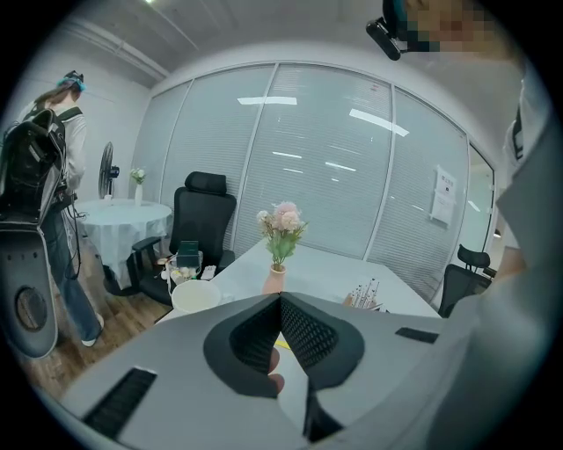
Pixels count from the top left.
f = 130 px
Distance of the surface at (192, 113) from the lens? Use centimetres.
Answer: 104.2
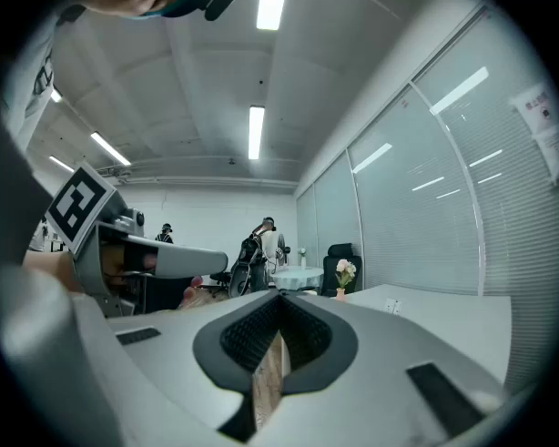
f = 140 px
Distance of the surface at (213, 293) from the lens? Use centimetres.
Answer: 285.2
